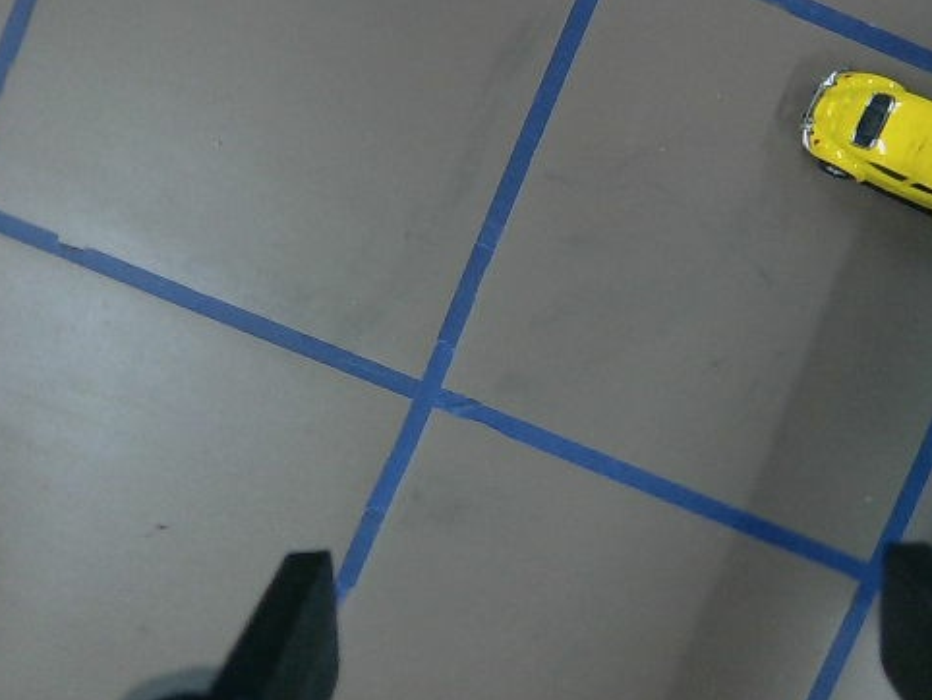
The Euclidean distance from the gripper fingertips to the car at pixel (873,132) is 0.299 m.
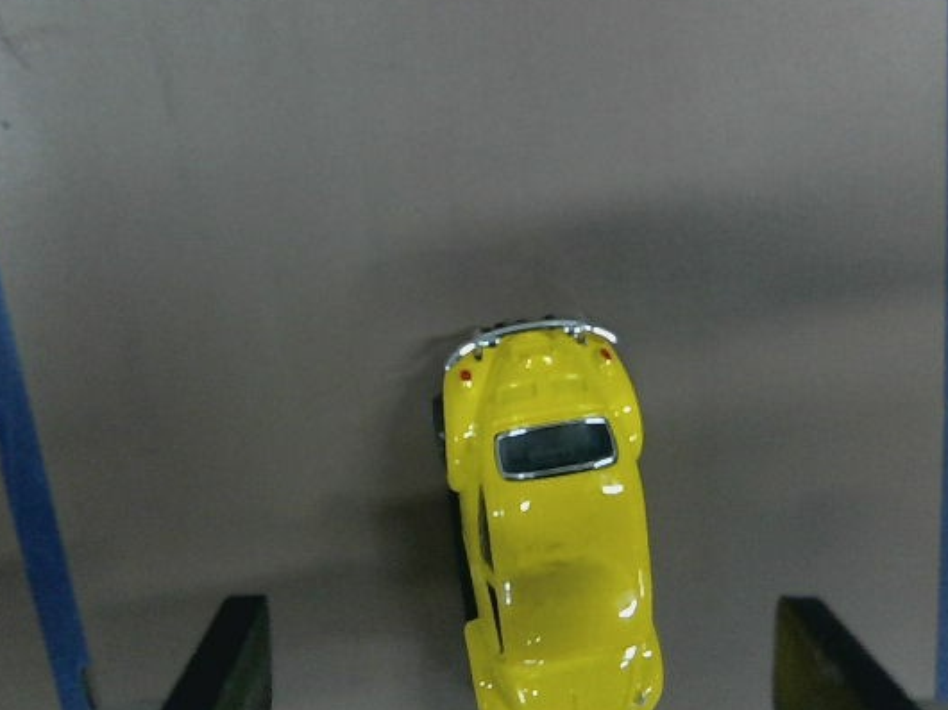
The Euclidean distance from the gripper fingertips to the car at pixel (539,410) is 0.045 m.
